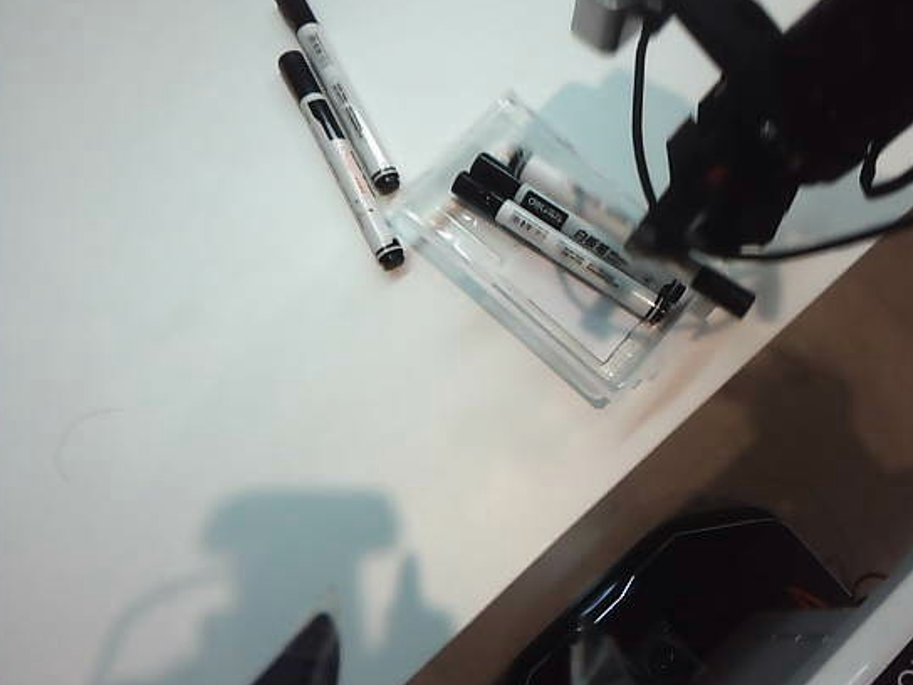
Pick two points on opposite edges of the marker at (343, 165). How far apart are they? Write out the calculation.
Actual size ≈ 14.6 cm
Edges: (286, 52), (395, 266)
Size in the image = √((395 - 286)² + (266 - 52)²) = 240 px
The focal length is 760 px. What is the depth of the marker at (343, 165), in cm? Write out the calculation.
Distance = focal length · actual size / size in the image = 760 · 14.6 / 240 = 46.2 cm
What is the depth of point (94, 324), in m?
0.41
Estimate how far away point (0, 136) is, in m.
0.44
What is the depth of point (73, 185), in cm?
43.3
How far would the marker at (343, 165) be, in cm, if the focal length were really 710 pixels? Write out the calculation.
Distance = focal length · actual size / size in the image = 710 · 14.6 / 240 = 43.2 cm
